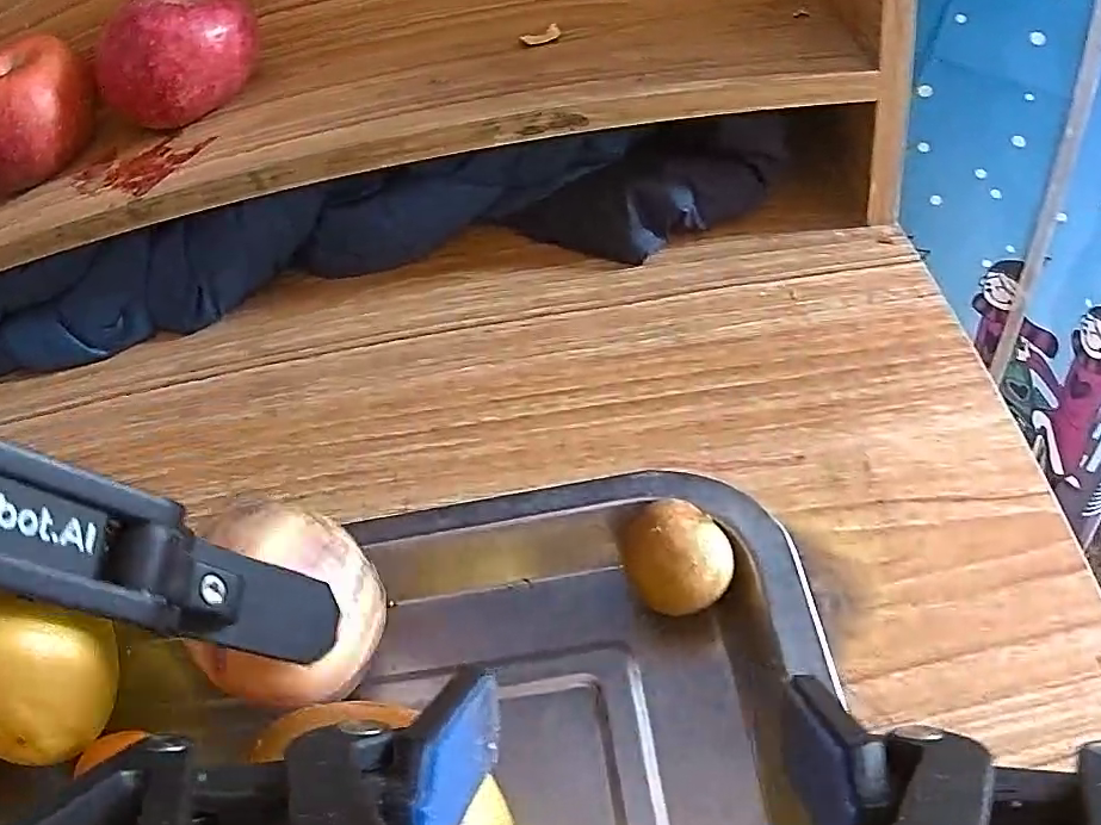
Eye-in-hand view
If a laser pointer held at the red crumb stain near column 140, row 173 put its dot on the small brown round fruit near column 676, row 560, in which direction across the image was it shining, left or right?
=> right
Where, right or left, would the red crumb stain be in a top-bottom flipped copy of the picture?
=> left
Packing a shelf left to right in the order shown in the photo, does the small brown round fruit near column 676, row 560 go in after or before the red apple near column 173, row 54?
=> after
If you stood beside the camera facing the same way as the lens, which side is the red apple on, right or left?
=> left
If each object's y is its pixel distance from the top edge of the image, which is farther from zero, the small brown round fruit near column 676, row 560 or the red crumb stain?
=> the small brown round fruit
